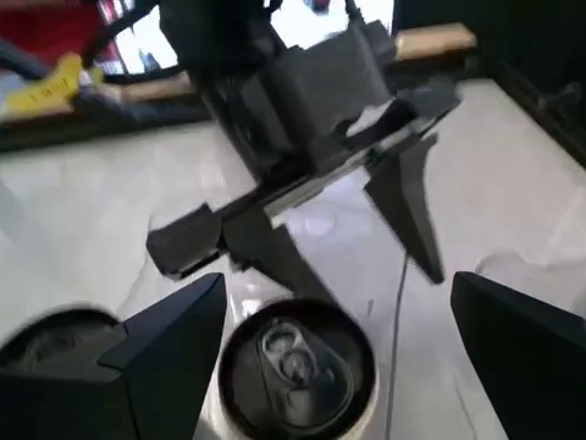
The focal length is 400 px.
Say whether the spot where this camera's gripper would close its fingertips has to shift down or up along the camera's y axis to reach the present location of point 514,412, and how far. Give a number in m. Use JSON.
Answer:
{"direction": "down", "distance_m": 0.021}

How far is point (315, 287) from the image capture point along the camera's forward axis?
0.202 meters

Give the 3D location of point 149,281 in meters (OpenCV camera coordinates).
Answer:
(-0.133, 0.057, 0.370)

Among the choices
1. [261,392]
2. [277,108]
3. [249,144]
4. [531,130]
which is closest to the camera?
[261,392]

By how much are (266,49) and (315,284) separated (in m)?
0.118

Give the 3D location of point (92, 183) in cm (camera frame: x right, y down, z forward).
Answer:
(-23.8, -4.3, 47.6)

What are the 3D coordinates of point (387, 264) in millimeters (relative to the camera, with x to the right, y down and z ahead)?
(87, 41, 362)

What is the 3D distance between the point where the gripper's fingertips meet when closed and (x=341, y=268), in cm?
25.9

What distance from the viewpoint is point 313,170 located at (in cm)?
19.7

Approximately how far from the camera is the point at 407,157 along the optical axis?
20.7cm

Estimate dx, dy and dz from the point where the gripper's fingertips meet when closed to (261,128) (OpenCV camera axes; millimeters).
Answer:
(-28, -60, 71)

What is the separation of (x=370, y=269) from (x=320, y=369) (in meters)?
0.236

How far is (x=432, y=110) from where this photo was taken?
208 millimetres

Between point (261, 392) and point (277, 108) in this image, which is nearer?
point (261, 392)

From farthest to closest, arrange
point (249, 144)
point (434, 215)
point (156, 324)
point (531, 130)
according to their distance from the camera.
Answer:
point (531, 130)
point (434, 215)
point (249, 144)
point (156, 324)

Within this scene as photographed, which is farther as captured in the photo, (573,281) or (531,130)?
(531,130)

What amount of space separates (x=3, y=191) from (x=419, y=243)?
493mm

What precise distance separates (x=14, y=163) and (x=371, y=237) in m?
0.465

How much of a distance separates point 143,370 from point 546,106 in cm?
56.4

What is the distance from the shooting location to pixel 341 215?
16.12 inches

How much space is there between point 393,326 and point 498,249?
13.3 cm

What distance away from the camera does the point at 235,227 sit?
0.185 m

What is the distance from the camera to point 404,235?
22.0 cm

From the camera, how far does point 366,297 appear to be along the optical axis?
1.118ft

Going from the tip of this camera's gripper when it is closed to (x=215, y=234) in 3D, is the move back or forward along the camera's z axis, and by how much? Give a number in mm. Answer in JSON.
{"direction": "forward", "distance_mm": 72}

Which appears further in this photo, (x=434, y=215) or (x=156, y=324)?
(x=434, y=215)

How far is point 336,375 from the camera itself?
5.18 inches
